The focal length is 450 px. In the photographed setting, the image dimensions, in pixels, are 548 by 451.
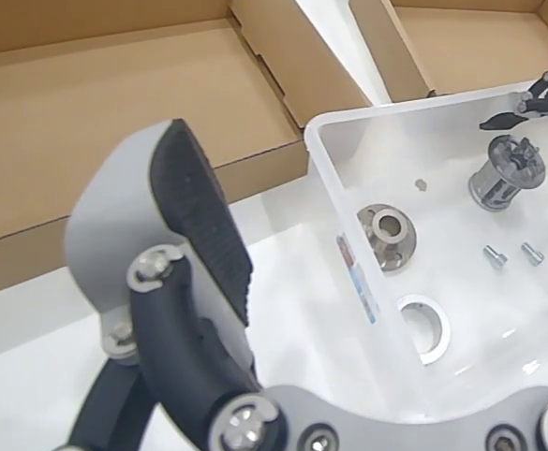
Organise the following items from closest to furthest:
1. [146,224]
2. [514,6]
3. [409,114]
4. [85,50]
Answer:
1. [146,224]
2. [409,114]
3. [85,50]
4. [514,6]

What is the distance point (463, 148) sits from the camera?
0.414 meters

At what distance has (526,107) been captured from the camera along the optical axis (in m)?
0.314

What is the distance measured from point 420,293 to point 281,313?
11.1 cm

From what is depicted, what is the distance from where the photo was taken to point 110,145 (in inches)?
15.48

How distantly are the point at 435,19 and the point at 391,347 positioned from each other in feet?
1.436

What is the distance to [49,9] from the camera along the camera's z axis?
1.302ft

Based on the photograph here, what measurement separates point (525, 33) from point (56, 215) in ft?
1.891

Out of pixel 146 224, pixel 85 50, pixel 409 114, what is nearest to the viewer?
pixel 146 224

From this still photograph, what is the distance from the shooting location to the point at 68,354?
0.336 meters

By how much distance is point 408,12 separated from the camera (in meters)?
0.518

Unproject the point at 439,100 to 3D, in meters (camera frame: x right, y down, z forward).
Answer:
(0.131, -0.099, 0.339)

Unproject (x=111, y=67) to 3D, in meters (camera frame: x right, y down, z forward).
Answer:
(-0.144, -0.140, 0.424)

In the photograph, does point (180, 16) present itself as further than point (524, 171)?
Yes

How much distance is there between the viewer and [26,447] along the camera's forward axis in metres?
0.315

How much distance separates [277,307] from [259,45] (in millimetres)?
252

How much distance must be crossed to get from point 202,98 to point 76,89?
100mm

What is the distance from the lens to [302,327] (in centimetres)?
34.6

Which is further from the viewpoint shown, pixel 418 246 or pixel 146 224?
pixel 418 246

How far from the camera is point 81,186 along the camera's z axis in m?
0.377

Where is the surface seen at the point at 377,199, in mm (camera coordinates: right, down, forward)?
(90, -21, 398)

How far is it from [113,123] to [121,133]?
0.012 m
